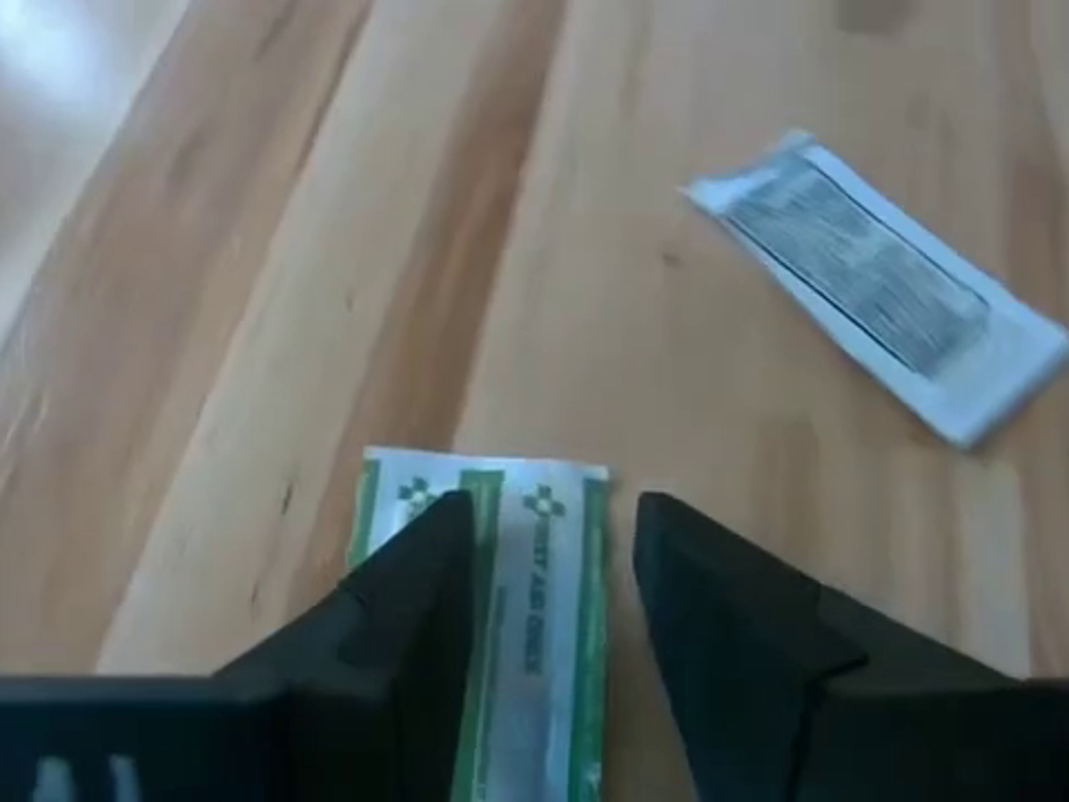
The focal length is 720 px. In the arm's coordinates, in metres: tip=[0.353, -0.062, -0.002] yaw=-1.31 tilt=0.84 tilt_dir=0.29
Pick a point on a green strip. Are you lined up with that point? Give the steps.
Green strip: at (586, 754)
Spot straight below the gripper: (566, 533)
Offset right in the image ≈ 0.001 m
Offset up in the image ≈ -0.031 m
Image right, in the arm's axes = (cos(yaw), sin(yaw)) = (cos(-1.31), sin(-1.31)) = (0.258, -0.966)
Image up, in the arm's axes = (-sin(yaw), cos(yaw)) = (0.966, 0.258)
Move = offset right * image right + offset up * image up = 0.001 * (0.258, -0.966) + (-0.031) * (0.966, 0.258) = (-0.030, -0.009) m
Goal = tip + move = (0.353, -0.062) + (-0.030, -0.009) = (0.323, -0.071) m
Distance to move = sqrt((-0.030)^2 + (-0.009)^2) = 0.031 m
Lined up (within 0.02 m)? 0.031 >= 0.02, so no
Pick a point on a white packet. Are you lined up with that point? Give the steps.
White packet: at (927, 321)
Spot straight below the gripper: (566, 533)
Offset right in the image ≈ 0.056 m
Offset up in the image ≈ 0.029 m
Image right, in the arm's axes = (cos(yaw), sin(yaw)) = (cos(-1.31), sin(-1.31)) = (0.258, -0.966)
Image up, in the arm's axes = (-sin(yaw), cos(yaw)) = (0.966, 0.258)
Move = offset right * image right + offset up * image up = 0.056 * (0.258, -0.966) + 0.029 * (0.966, 0.258) = (0.042, -0.047) m
Goal = tip + move = (0.353, -0.062) + (0.042, -0.047) = (0.395, -0.109) m
Distance to move = sqrt(0.042^2 + (-0.047)^2) = 0.063 m
Lined up (within 0.02 m)? 0.063 >= 0.02, so no
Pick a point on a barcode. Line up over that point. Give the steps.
Barcode: at (838, 248)
Spot straight below the gripper: (566, 533)
Offset right in the image ≈ 0.046 m
Offset up in the image ≈ 0.044 m
Image right, in the arm's axes = (cos(yaw), sin(yaw)) = (cos(-1.31), sin(-1.31)) = (0.258, -0.966)
Image up, in the arm's axes = (-sin(yaw), cos(yaw)) = (0.966, 0.258)
Move = offset right * image right + offset up * image up = 0.046 * (0.258, -0.966) + 0.044 * (0.966, 0.258) = (0.054, -0.033) m
Goal = tip + move = (0.353, -0.062) + (0.054, -0.033) = (0.407, -0.095) m
Distance to move = sqrt(0.054^2 + (-0.033)^2) = 0.063 m
Lined up to begin with (within 0.02 m)? 0.063 >= 0.02, so no
